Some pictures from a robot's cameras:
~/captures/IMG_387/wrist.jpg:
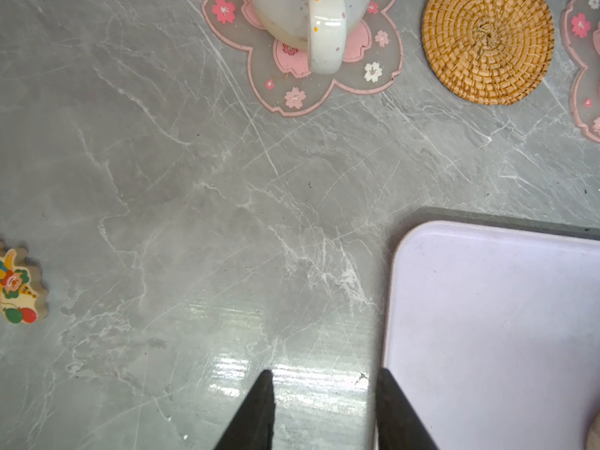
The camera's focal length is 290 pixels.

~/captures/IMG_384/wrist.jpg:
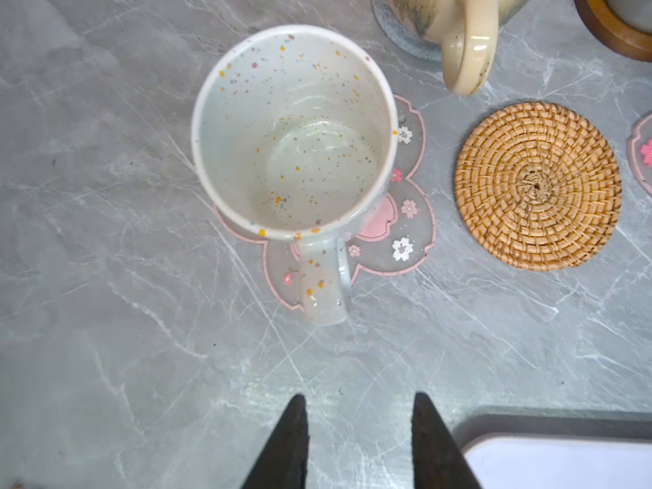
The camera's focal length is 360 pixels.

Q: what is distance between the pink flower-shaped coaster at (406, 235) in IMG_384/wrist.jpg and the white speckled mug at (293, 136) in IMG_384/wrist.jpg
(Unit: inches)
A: ~3.9 inches.
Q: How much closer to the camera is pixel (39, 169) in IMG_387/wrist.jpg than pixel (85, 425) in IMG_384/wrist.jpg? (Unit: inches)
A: 1.6 inches.
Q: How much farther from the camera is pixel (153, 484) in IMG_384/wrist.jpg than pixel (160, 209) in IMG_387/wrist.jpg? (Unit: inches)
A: 1.3 inches.
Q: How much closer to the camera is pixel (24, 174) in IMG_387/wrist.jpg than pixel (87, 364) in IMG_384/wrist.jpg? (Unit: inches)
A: 1.7 inches.
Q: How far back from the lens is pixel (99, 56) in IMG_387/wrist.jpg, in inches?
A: ~8.7 inches.
